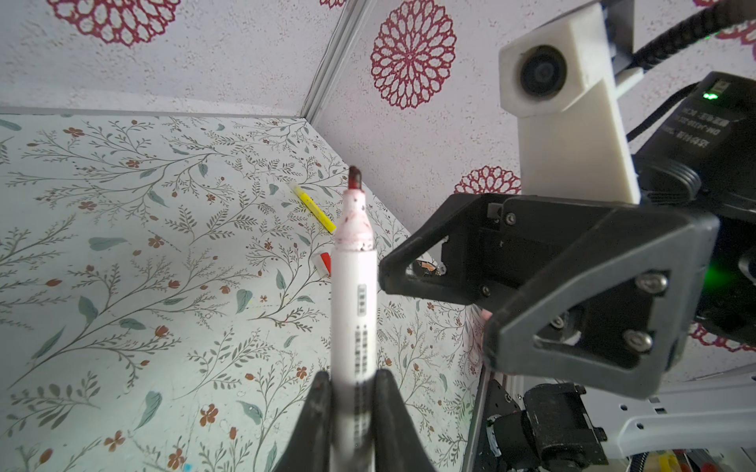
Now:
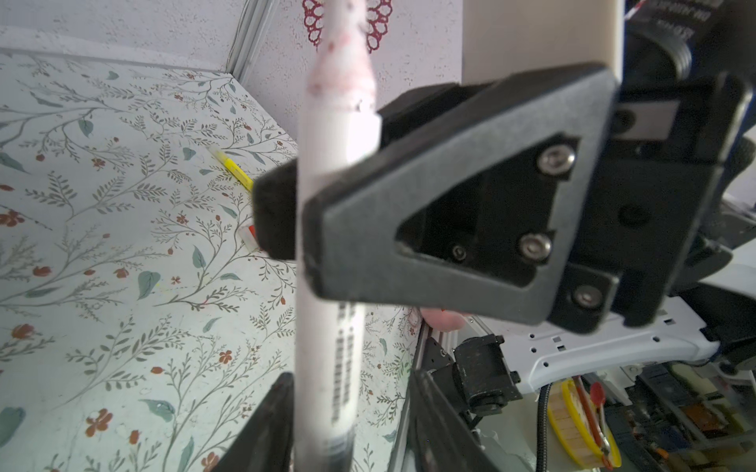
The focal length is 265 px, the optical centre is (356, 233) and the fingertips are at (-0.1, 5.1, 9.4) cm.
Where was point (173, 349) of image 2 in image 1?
[261, 359]
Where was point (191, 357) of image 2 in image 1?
[275, 369]
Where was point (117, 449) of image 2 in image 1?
[221, 441]
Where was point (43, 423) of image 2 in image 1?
[173, 408]
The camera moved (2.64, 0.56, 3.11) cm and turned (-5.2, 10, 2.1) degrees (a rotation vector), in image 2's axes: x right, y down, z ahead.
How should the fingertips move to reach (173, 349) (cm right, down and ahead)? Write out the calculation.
In image 1: (261, 359)
Lens distortion: small
Corrected for the turn = (261, 359) rotated by (5.2, -10, -2.1) degrees = (215, 344)
Disparity in x = 215 − 173 = 42 px
Pixels from centre = 215 − 356 = -141 px
Depth = (focal length × move right − pixels from centre × move ahead) / disparity = (265 × 2.64 − (-141) × 3.11) / 42 = (699.6 − (-438.51)) / 42 = 1138.11 / 42 = 27.1 cm
Right of the camera ≈ -18.6 cm
Down from the camera ≈ 11.1 cm
From the fingertips = (right, down, depth) − fingertips = (-18.6, 11.1, 27.1) − (-0.1, 5.1, 9.4) = (-18.5, 6.0, 17.7) cm
Would the fingertips close on that exact spot? no
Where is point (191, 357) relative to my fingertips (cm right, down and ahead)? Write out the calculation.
In image 1: (275, 369)
Lens distortion: small
Corrected for the turn = (275, 369) rotated by (5.2, -10, -2.1) degrees = (231, 352)
Disparity in x = 231 − 191 = 40 px
Pixels from centre = 231 − 356 = -125 px
Depth = (focal length × move right − pixels from centre × move ahead) / disparity = (265 × 2.64 − (-125) × 3.11) / 40 = (699.6 − (-388.75)) / 40 = 1088.35 / 40 = 27.2 cm
Right of the camera ≈ -16.8 cm
Down from the camera ≈ 11.9 cm
From the fingertips = (right, down, depth) − fingertips = (-16.8, 11.9, 27.2) − (-0.1, 5.1, 9.4) = (-16.7, 6.8, 17.8) cm
Would the fingertips close on that exact spot? no
